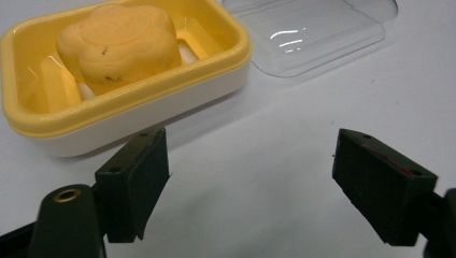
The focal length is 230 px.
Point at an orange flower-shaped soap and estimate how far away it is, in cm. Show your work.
Location: (120, 43)
Edge pixels: (65, 63), (173, 25)
Size in pixels = sqrt((173 - 65)^2 + (63 - 25)^2) = 114 px
True size ≈ 6.2 cm
Depth = focal length * true size / size in pixels = 230 * 6.2 / 114 = 12.5 cm
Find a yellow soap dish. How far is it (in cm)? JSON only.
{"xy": [231, 59], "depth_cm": 12.8}
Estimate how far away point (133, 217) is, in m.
0.066
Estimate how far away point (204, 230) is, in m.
0.110
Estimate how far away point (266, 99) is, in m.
0.157
